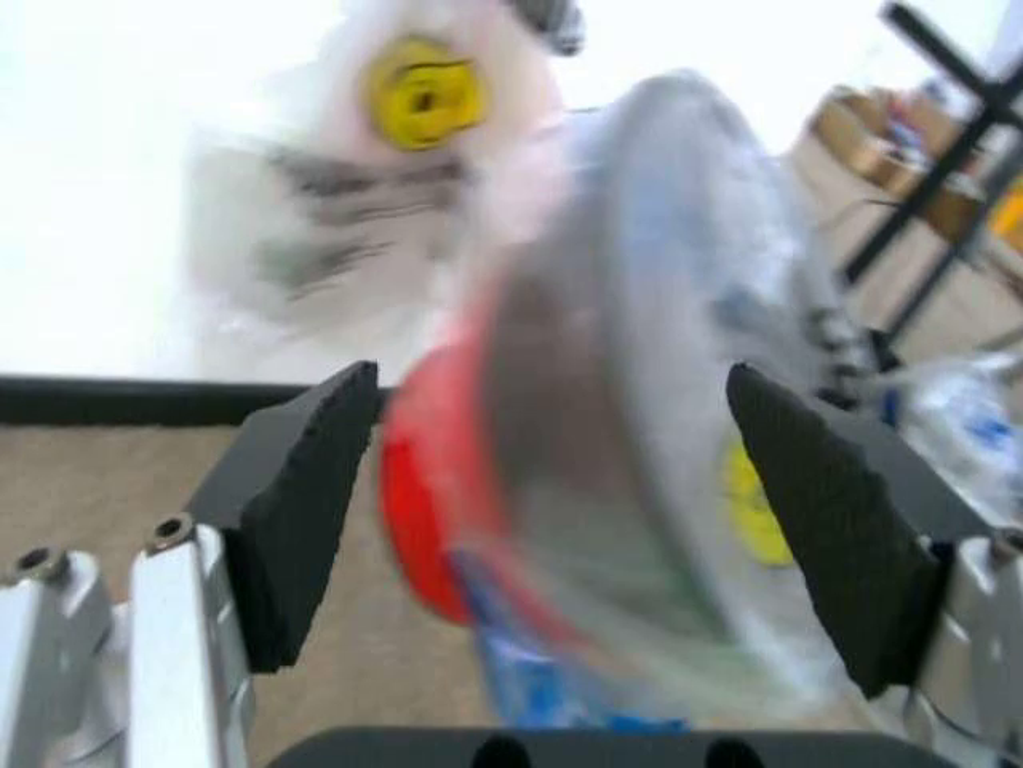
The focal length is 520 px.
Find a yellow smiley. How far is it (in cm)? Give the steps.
Position in the image: (424, 92)
Endpoints: (373, 120), (470, 63)
Apparent span = √((470 − 373)² + (120 − 63)²) = 113 px
Physical span ≈ 8.9 cm
Depth = focal length × physical span / apparent span = 520 × 8.9 / 113 = 41.0 cm
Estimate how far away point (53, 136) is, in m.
0.359
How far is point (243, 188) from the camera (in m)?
0.366
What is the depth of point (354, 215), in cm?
42.5
